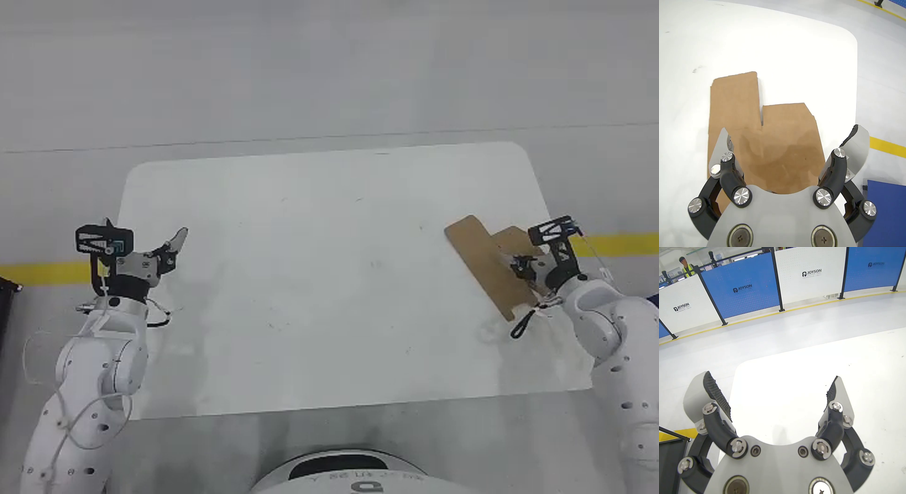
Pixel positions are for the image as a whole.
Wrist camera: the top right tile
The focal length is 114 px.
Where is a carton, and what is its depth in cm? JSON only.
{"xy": [766, 131], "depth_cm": 17.5}
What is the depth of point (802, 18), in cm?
27.1
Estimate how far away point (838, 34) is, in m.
0.261
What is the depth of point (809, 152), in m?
0.168
